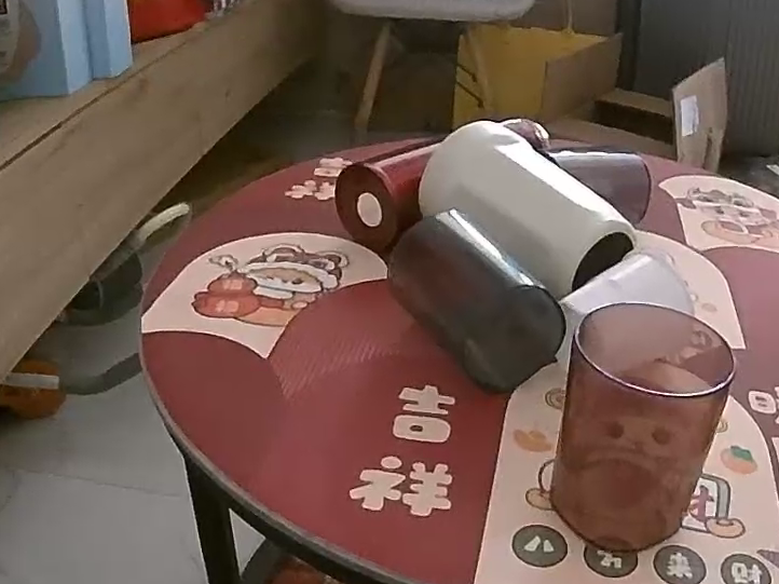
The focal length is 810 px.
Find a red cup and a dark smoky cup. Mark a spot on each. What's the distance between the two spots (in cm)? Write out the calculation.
Red cup: at (378, 200), depth ≈ 53.6 cm
Dark smoky cup: at (475, 302), depth ≈ 39.9 cm
Offset in the image plane ≈ 10.0 cm
Depth offset = 53.6 − 39.9 = 13.7 cm
Distance = √(offset in the image plane² + depth offset²) = √(10.0² + 13.7²) = 17.0 cm
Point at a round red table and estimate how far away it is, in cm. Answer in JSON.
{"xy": [329, 437], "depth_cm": 40.1}
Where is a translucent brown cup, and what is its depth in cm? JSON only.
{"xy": [639, 426], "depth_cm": 29.8}
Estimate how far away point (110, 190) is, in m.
1.042
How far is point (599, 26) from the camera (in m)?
1.823
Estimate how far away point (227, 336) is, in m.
0.476
